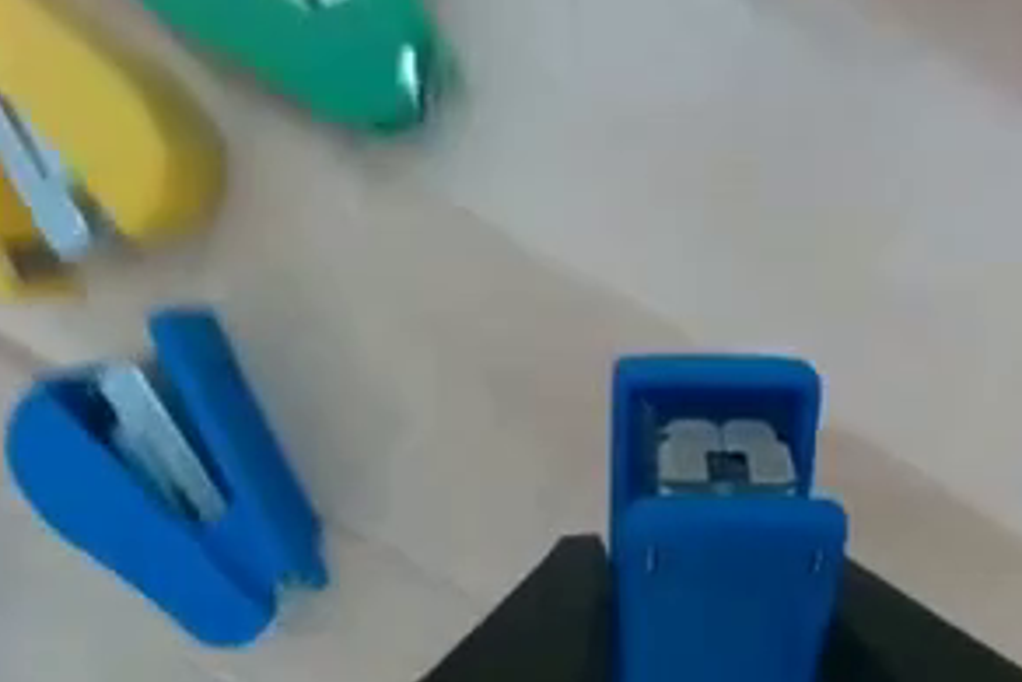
the smaller blue stapler at pixel [152, 473] estimated length (cm): 3.7
true width of the smaller blue stapler at pixel [152, 473] (cm): 2.5
